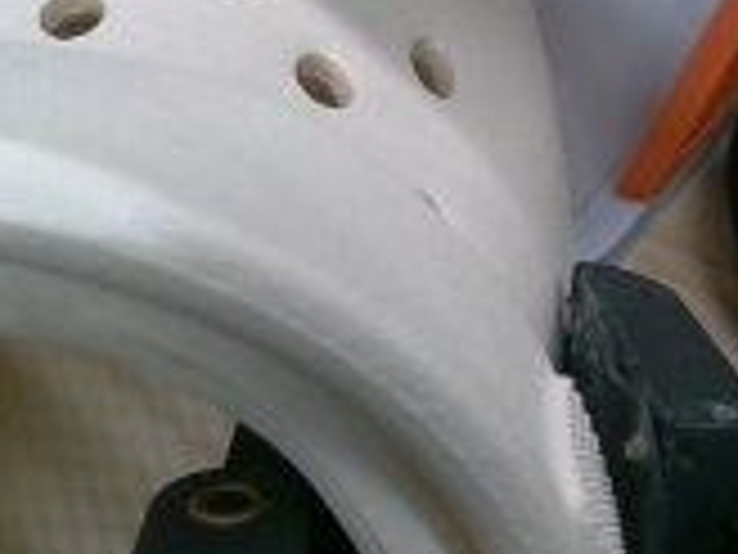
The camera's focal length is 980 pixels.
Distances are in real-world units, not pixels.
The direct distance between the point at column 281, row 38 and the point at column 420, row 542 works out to 0.04 meters.
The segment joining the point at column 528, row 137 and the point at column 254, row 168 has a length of 0.06 meters.
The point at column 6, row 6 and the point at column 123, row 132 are 0.03 meters apart.
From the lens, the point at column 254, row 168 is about 0.07 meters away.
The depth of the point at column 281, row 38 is 0.09 meters.
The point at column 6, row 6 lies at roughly 0.08 meters from the camera.
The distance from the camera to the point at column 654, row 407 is 0.08 meters.
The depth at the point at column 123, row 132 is 0.06 meters.
